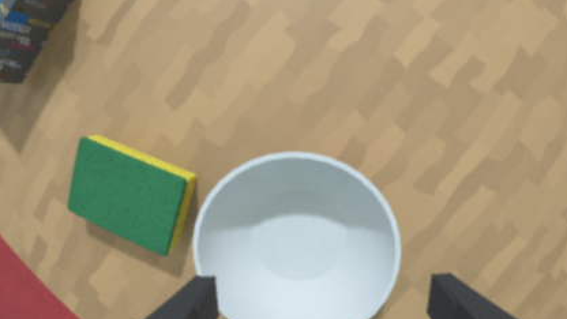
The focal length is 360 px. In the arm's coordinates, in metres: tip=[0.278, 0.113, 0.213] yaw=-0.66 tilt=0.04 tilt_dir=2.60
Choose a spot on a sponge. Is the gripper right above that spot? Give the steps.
Sponge: at (130, 194)
Spot straight below the gripper: (322, 212)
Offset right in the picture ~ -0.126 m
Offset up in the picture ~ 0.015 m
Picture right, in the arm's axes = (cos(yaw), sin(yaw)) = (cos(-0.66), sin(-0.66)) = (0.790, -0.613)
Picture up, in the arm's axes = (-sin(yaw), cos(yaw)) = (0.613, 0.790)
Move = offset right * picture right + offset up * picture up = -0.126 * (0.790, -0.613) + 0.015 * (0.613, 0.790) = (-0.090, 0.089) m
New position = tip + move = (0.278, 0.113) + (-0.090, 0.089) = (0.188, 0.202) m
Distance to move = sqrt((-0.090)**2 + 0.089**2) = 0.127 m
Lined up (within 0.02 m)? 0.127 >= 0.02, so no
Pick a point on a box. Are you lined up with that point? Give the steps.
Box: at (9, 4)
Spot straight below the gripper: (322, 212)
Offset right in the picture ~ -0.213 m
Offset up in the picture ~ 0.149 m
Picture right, in the arm's axes = (cos(yaw), sin(yaw)) = (cos(-0.66), sin(-0.66)) = (0.790, -0.613)
Picture up, in the arm's axes = (-sin(yaw), cos(yaw)) = (0.613, 0.790)
Move = offset right * picture right + offset up * picture up = -0.213 * (0.790, -0.613) + 0.149 * (0.613, 0.790) = (-0.077, 0.248) m
New position = tip + move = (0.278, 0.113) + (-0.077, 0.248) = (0.201, 0.361) m
Distance to move = sqrt((-0.077)**2 + 0.248**2) = 0.260 m
Lined up (within 0.02 m)? 0.260 >= 0.02, so no
